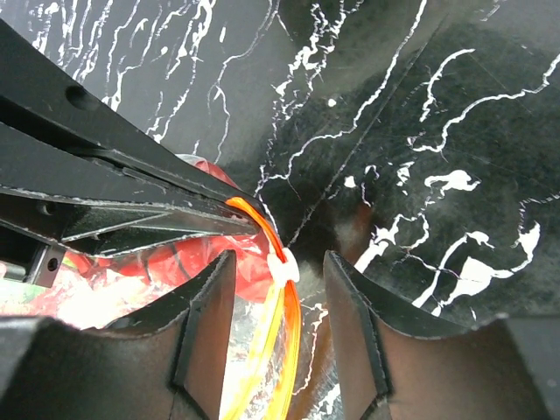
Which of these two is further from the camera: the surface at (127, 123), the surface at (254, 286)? the surface at (254, 286)
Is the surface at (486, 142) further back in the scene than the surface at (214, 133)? no
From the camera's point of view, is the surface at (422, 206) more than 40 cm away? no
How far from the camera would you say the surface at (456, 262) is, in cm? approximately 17.1 cm
